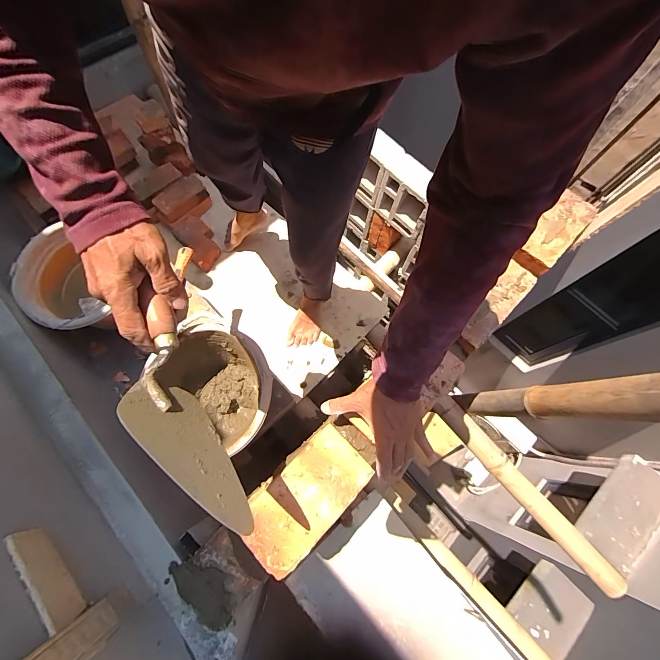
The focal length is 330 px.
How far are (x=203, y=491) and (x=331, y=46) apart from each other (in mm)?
357

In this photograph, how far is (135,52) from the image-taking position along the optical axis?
1315mm

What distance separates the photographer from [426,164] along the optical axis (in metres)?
1.08

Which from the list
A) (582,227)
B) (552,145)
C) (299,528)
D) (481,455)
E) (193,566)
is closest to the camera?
(552,145)

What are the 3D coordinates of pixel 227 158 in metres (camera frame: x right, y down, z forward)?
(-0.212, -0.357, 0.688)

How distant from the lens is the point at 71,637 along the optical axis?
312 millimetres

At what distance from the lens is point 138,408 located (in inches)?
11.87

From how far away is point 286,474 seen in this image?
0.46 meters

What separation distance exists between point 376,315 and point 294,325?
285 millimetres

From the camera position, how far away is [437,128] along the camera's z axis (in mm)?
1012

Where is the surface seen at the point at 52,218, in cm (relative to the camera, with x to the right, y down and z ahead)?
(-109.6, -44.0, 131.2)

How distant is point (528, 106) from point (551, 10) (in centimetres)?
6.1

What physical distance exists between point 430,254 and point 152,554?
1.912ft

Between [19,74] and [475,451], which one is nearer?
[19,74]

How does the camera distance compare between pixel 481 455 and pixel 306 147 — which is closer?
pixel 306 147

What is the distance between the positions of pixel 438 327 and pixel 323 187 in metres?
0.32

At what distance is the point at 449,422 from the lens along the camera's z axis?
109.6 cm

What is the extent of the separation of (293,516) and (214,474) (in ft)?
0.63

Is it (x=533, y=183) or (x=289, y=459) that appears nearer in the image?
(x=533, y=183)

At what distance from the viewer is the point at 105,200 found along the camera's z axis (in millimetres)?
283

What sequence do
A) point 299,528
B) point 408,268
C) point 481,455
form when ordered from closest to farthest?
1. point 299,528
2. point 481,455
3. point 408,268

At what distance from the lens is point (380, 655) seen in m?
0.63

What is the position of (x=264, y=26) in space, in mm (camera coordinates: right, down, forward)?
(-47, -217, 238)
